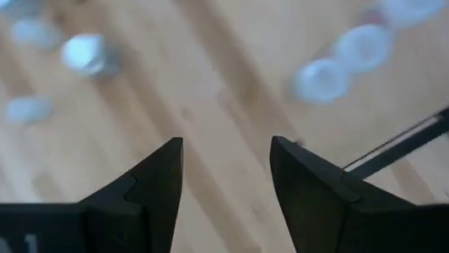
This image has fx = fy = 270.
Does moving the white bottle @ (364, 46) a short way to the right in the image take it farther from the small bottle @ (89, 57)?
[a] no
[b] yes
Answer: b
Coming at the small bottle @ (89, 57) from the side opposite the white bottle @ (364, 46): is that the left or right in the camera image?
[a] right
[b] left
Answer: b
